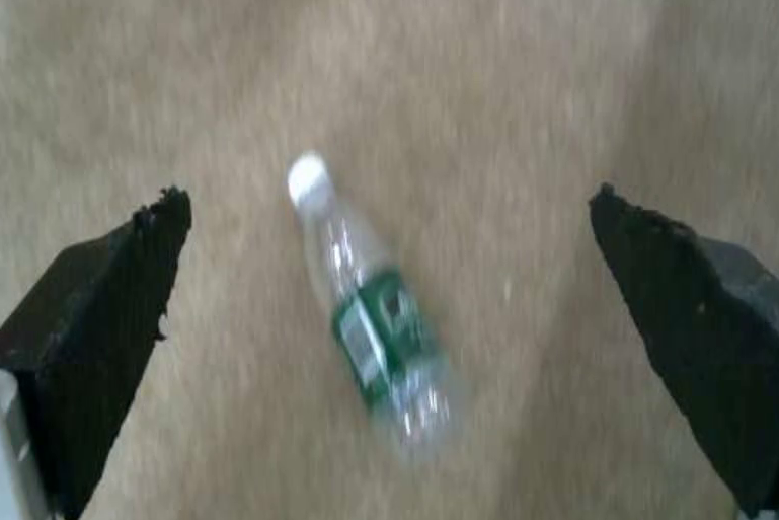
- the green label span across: 5.3 cm.
